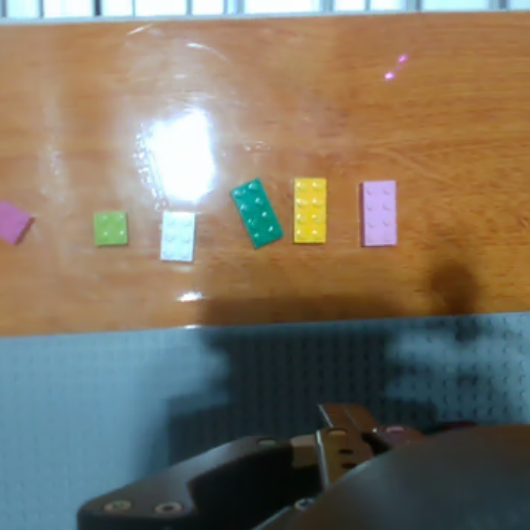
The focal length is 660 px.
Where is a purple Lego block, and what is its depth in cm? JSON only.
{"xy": [377, 190], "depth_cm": 33.3}
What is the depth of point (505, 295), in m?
0.350
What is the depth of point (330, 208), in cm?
34.2
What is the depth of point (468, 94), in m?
0.343
